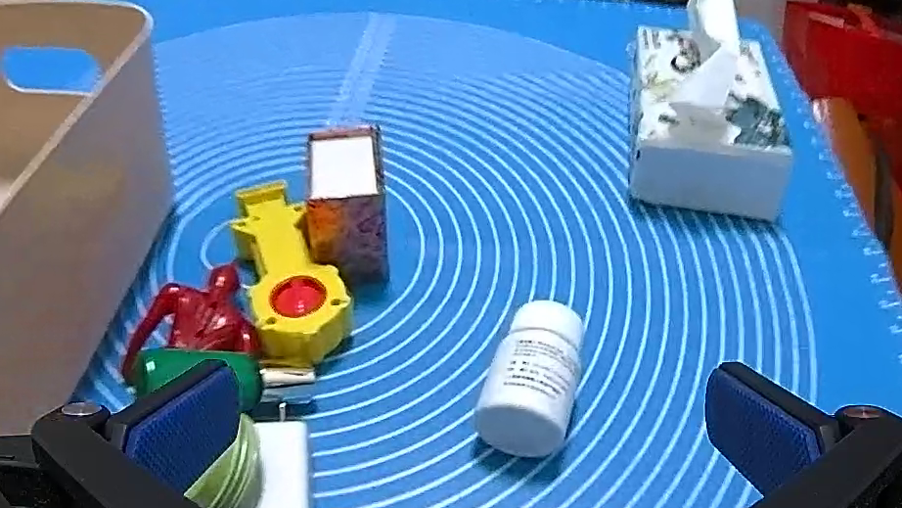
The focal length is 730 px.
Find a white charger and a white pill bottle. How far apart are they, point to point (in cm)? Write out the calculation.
White charger: pixel (283, 478), depth ≈ 25.3 cm
White pill bottle: pixel (532, 380), depth ≈ 28.0 cm
Offset in the image plane ≈ 10.0 cm
Depth offset = 28.0 - 25.3 = 2.7 cm
Distance = sqrt(offset in the image plane^2 + depth offset^2) = sqrt(10.0^2 + 2.7^2) = 10.4 cm
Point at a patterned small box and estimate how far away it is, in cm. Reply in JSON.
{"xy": [348, 204], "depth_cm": 33.2}
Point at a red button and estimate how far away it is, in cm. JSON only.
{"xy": [298, 300], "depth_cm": 32.4}
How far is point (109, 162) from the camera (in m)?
0.305
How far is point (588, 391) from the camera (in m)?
0.321
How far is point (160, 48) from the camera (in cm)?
54.3
